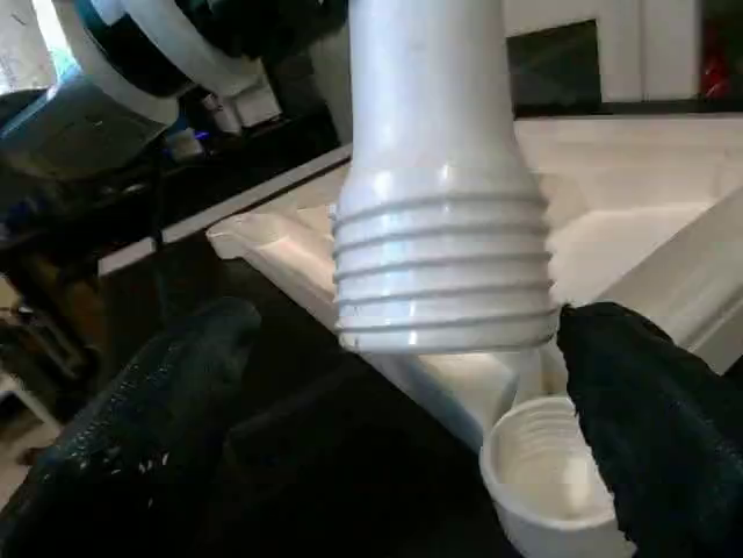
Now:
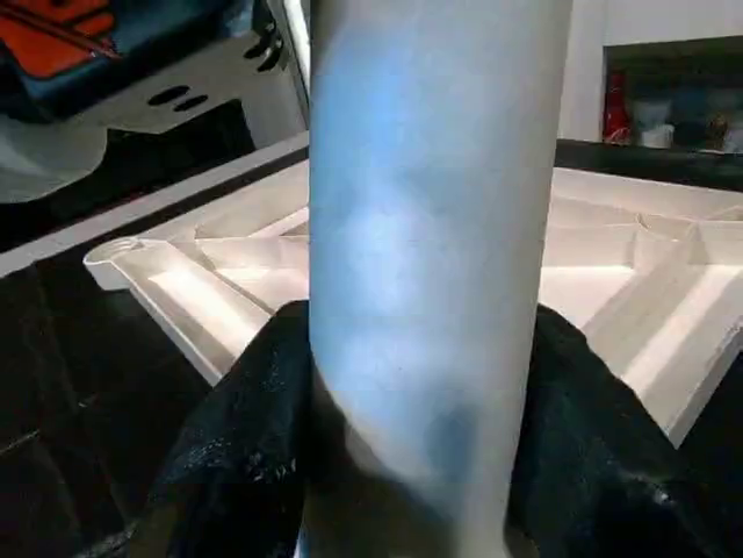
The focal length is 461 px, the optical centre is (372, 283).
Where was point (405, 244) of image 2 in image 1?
[436, 39]
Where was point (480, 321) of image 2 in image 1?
[487, 89]
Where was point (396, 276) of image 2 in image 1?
[431, 61]
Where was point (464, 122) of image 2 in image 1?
out of view
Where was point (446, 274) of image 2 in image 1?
[462, 55]
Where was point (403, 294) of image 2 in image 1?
[436, 73]
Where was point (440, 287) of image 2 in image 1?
[459, 65]
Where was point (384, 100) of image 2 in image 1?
out of view
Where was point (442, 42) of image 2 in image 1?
out of view
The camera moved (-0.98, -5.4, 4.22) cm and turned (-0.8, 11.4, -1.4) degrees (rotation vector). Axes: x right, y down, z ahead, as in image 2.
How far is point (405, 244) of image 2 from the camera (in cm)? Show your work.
In image 1: (436, 39)
Lens distortion: small
Corrected for the turn = (436, 39) rotated by (0.8, -11.4, 1.4) degrees = (350, 33)
Parallax in y = 33 − 244 = -211 px
Pixels from centre = 33 − 283 = -250 px
Depth = (focal length × move down − pixels from centre × move ahead) ÷ parallax = (461 × (-5.4) − (-250) × 4.22) ÷ (-211) = (-2489.4 − (-1055)) ÷ (-211) = -1434.4 ÷ (-211) = 6.8 cm
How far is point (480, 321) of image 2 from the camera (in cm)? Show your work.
In image 1: (487, 89)
Lens distortion: small
Corrected for the turn = (487, 89) rotated by (0.8, -11.4, 1.4) degrees = (398, 89)
Parallax in y = 89 − 321 = -232 px
Pixels from centre = 89 − 283 = -194 px
Depth = (focal length × move down − pixels from centre × move ahead) ÷ parallax = (461 × (-5.4) − (-194) × 4.22) ÷ (-232) = (-2489.4 − (-818.68)) ÷ (-232) = -1670.72 ÷ (-232) = 7.2 cm
